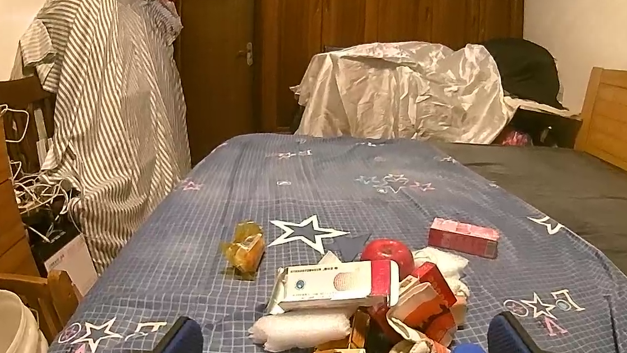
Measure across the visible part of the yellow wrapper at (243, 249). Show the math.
Physical size ≈ 6.5 cm
Edge pixels: (222, 242), (263, 256)
Size in the image = sqrt((263 - 222)^2 + (256 - 242)^2) = 43 px
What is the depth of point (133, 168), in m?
1.272
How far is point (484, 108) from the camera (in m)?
1.672
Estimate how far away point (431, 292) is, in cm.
34.6
